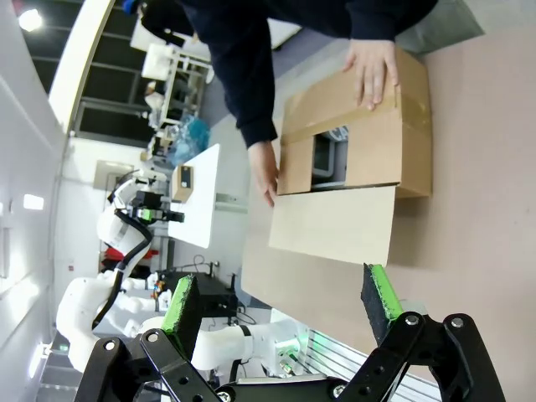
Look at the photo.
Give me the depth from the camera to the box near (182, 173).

Approx. 205.7 centimeters.

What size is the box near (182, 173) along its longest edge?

Approx. 26.0 centimeters.

